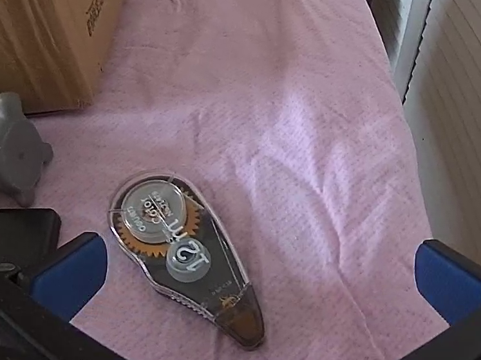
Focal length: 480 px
Edge to edge, the correction tape dispenser spans 3.5 centimeters.
The distance of the pink cloth at (x=279, y=74) from the correction tape dispenser at (x=186, y=254) is about 11.1 centimeters.
